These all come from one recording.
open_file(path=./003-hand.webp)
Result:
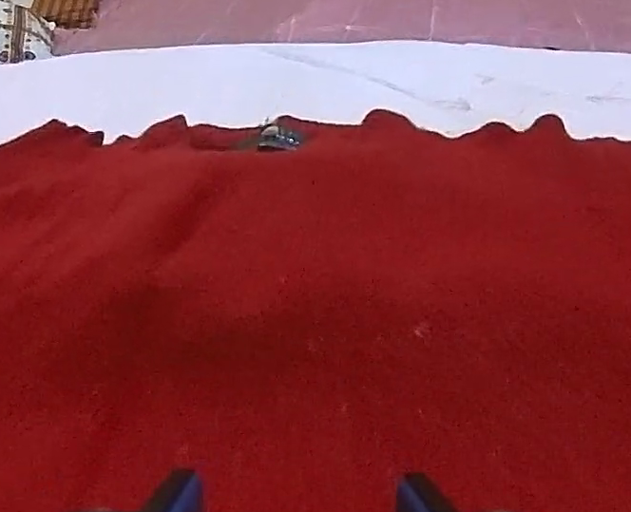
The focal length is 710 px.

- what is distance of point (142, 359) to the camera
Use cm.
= 21.1
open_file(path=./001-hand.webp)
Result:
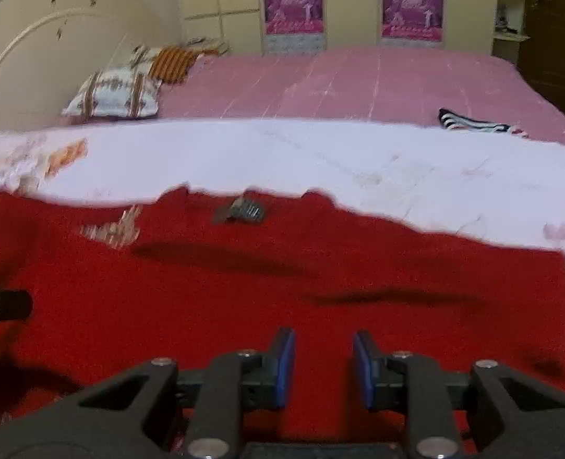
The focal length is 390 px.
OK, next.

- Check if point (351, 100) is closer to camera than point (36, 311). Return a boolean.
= False
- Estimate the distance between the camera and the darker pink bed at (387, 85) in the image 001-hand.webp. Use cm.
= 121.5
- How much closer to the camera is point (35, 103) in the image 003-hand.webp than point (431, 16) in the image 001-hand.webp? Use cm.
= 157.4
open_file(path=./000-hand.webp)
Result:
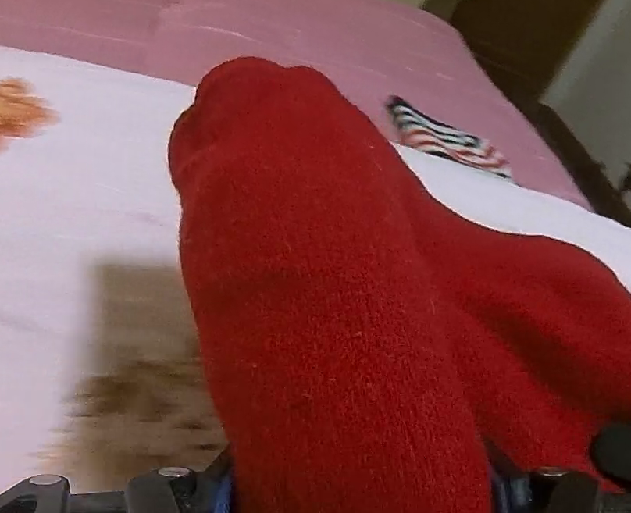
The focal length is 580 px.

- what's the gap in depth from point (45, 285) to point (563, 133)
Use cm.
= 304.9
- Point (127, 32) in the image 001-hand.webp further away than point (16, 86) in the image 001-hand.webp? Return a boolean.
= True
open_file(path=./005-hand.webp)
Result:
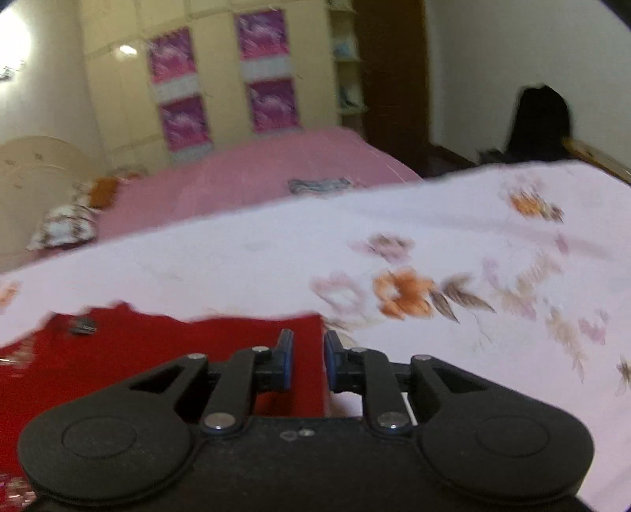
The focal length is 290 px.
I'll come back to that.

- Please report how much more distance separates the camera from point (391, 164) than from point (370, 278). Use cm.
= 87.2
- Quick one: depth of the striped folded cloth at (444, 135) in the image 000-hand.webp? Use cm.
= 114.8
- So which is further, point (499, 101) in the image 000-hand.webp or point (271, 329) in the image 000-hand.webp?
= point (499, 101) in the image 000-hand.webp
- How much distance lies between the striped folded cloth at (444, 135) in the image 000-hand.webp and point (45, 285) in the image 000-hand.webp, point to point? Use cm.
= 99.6
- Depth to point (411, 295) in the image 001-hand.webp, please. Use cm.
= 19.4
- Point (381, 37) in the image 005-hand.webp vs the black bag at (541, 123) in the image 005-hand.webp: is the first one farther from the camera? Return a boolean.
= True
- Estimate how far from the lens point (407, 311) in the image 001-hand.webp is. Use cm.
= 19.1
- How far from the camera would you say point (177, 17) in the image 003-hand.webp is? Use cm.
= 173.9
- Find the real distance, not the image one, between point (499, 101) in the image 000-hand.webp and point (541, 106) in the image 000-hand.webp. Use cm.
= 224.2
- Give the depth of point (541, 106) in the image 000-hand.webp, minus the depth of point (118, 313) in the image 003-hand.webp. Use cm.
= 327.2
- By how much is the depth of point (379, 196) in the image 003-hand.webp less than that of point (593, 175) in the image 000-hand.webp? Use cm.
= 268.3
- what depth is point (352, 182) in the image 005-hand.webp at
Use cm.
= 99.1
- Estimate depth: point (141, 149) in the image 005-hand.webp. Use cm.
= 211.2
